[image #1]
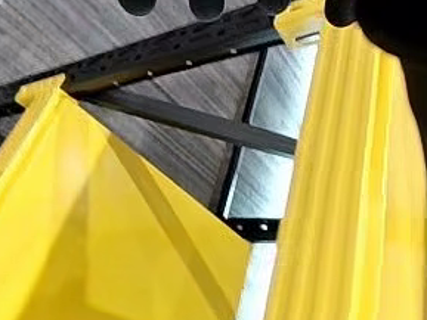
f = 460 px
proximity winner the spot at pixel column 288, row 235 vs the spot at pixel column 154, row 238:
the spot at pixel column 288, row 235
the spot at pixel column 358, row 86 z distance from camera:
263 millimeters
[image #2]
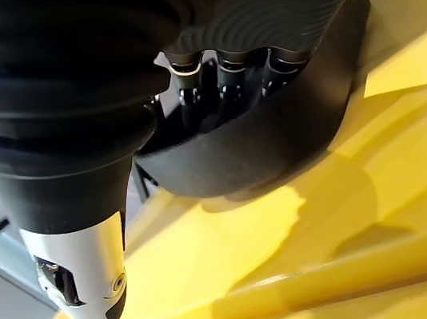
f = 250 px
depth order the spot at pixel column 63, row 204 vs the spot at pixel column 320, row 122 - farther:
the spot at pixel column 320, row 122
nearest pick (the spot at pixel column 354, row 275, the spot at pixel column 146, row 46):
the spot at pixel column 146, row 46
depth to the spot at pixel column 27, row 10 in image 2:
41 millimeters
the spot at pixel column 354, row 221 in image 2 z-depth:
85 millimeters
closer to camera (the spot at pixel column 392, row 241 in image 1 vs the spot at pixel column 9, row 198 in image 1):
the spot at pixel column 392, row 241 in image 1
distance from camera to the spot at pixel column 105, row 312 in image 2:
94 millimeters
